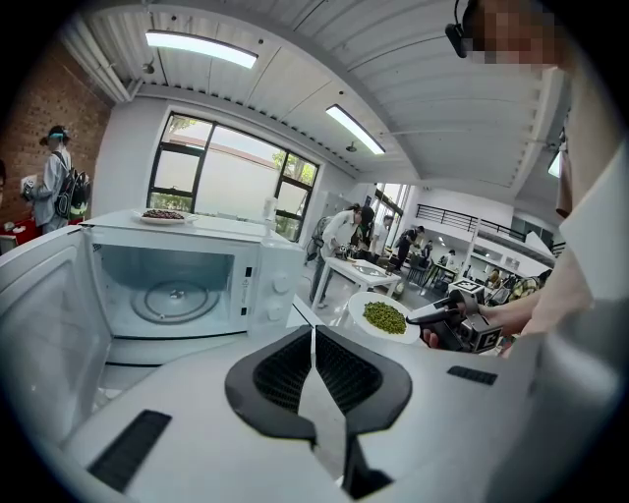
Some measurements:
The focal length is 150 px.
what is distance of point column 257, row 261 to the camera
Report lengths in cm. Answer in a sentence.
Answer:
Point column 257, row 261 lies at roughly 29.2 cm from the camera.
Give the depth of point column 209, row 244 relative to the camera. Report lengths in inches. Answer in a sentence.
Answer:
Relative to the camera, point column 209, row 244 sits at a depth of 9.4 in.
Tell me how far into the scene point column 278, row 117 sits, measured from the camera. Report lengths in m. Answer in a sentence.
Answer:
Measured from the camera, point column 278, row 117 is 2.268 m away.
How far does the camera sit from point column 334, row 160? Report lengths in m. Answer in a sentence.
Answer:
Relative to the camera, point column 334, row 160 sits at a depth of 3.506 m.
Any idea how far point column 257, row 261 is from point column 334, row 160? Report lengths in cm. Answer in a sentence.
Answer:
Going straight from point column 257, row 261 to point column 334, row 160 covers 410.5 cm.
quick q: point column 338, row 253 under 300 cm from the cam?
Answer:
yes
